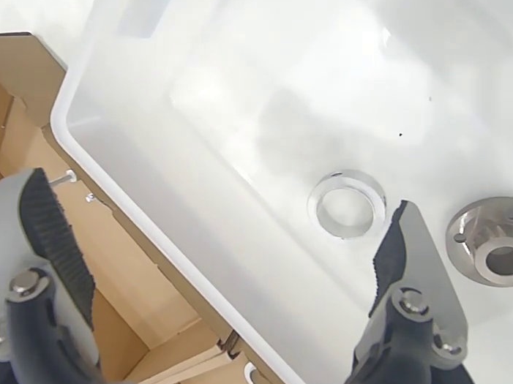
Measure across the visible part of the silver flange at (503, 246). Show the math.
True size ~ 4.9 cm
Opposite edges: (503, 197), (503, 286)
Size in pixels = 286 - 197 = 89 px
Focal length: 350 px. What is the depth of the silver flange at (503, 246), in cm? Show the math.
Distance from the camera = focal length * true size / size in pixels = 350 * 4.9 / 89 = 19.3 cm
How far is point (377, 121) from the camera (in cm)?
20.9
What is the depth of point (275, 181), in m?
0.256
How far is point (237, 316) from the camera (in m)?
0.194
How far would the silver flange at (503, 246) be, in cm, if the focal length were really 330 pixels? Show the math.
Distance from the camera = focal length * true size / size in pixels = 330 * 4.9 / 89 = 18.2 cm
